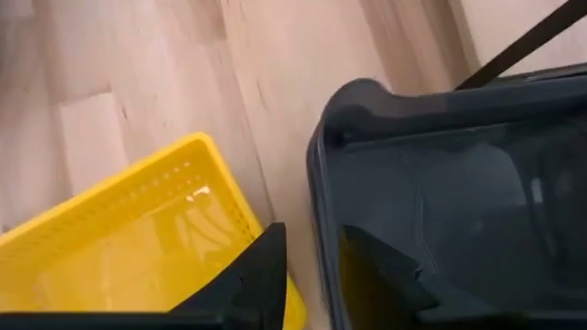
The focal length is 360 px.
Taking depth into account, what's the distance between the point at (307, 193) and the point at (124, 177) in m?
0.124
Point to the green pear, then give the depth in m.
Not in this picture
